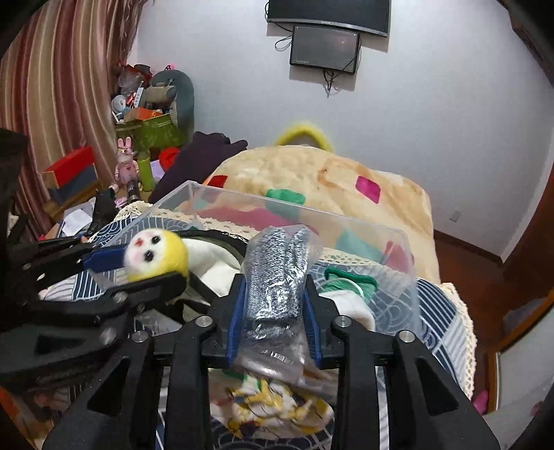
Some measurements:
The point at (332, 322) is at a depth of 7.4 cm.
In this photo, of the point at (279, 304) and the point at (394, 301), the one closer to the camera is the point at (279, 304).
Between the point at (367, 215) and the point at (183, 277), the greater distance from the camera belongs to the point at (367, 215).
